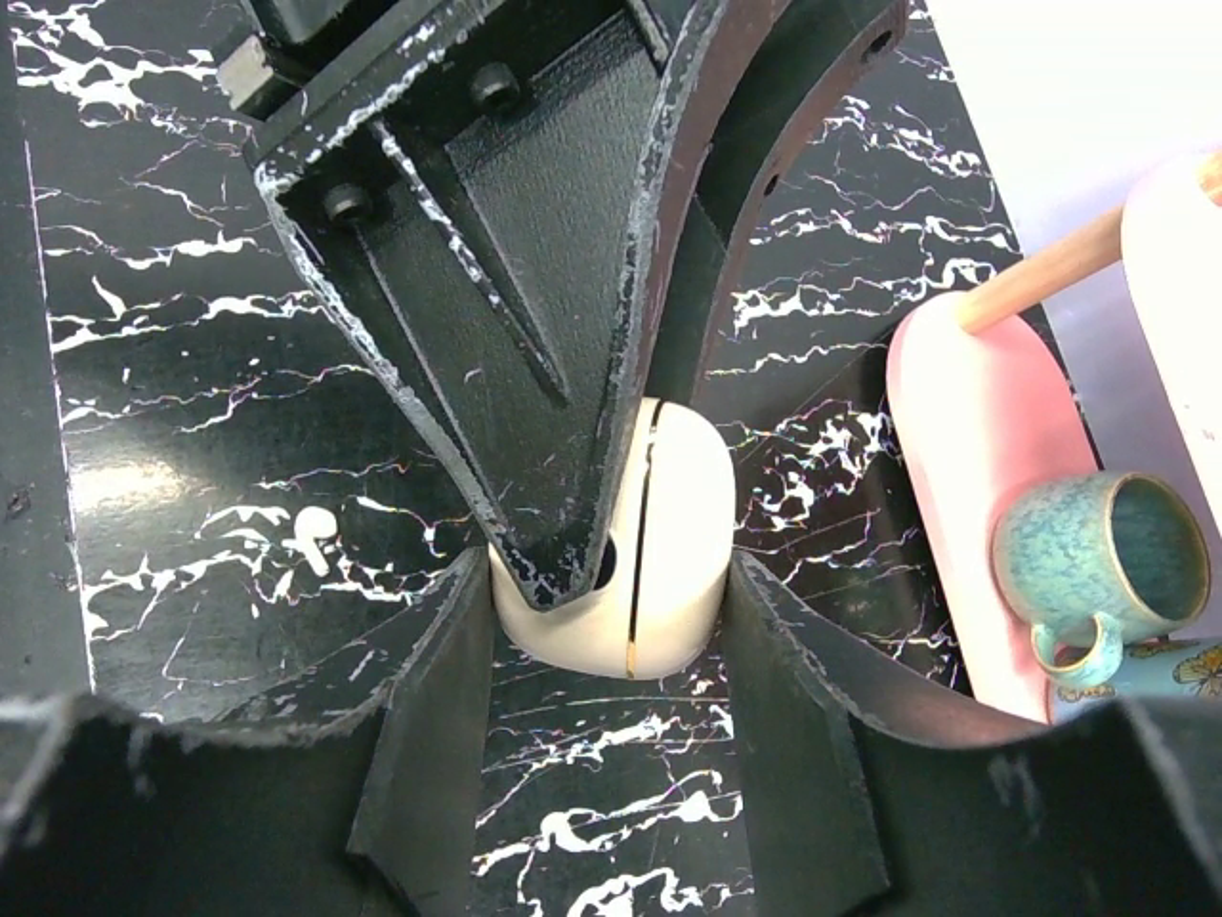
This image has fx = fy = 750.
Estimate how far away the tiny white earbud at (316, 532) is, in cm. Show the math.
Actual size ≈ 3.2 cm
Opposite edges: (316, 507), (316, 574)
Size in pixels = 574 - 507 = 67 px
Depth = focal length × actual size / size in pixels = 750 × 3.2 / 67 = 35.8 cm
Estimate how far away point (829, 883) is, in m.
0.073
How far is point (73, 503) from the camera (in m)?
0.320
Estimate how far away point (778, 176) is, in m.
0.146
